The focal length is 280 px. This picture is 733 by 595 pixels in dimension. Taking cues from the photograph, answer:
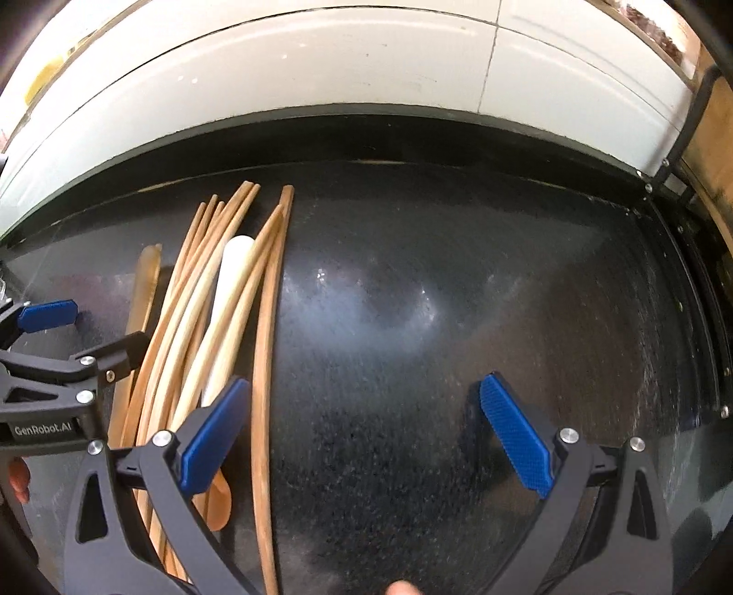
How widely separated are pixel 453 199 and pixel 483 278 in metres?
0.069

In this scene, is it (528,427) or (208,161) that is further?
(208,161)

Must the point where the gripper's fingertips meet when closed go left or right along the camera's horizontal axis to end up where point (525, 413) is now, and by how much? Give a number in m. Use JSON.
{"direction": "right", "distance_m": 0.053}

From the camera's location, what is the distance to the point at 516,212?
0.197 m

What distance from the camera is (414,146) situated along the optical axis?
19.3cm

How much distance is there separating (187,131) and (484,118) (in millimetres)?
246

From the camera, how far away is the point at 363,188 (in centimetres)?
20.0

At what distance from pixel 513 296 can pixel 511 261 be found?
1.09 inches

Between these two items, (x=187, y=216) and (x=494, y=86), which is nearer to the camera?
(x=494, y=86)

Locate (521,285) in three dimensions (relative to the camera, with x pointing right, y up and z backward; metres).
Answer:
(0.103, 0.012, -0.171)

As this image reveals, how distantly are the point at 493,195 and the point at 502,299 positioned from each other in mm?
95

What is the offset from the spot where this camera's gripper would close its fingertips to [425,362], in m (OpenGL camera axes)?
(0.030, 0.004, -0.020)

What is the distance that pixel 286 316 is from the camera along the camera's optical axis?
157 mm

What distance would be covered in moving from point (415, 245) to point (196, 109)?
0.707 ft

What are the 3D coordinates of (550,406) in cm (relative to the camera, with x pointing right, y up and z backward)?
(11.0, -6.3, -13.7)

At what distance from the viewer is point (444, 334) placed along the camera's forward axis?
156mm

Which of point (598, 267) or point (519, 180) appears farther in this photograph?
point (519, 180)

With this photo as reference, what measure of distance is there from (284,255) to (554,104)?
0.815 ft

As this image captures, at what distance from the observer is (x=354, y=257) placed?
17.6cm

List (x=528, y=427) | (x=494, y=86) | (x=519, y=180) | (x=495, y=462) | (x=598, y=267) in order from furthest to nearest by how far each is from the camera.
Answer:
1. (x=519, y=180)
2. (x=598, y=267)
3. (x=494, y=86)
4. (x=495, y=462)
5. (x=528, y=427)

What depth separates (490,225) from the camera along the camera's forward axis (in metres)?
0.190

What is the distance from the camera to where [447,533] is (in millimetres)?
108

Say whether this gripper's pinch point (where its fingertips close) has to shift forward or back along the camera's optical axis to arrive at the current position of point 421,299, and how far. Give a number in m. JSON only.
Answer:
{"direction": "forward", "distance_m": 0.036}

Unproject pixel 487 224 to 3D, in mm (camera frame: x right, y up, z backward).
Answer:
(88, 59, -191)

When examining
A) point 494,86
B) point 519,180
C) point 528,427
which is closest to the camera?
point 528,427

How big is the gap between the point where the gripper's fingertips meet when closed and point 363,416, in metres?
0.023

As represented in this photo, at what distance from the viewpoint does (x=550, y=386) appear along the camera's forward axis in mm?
143
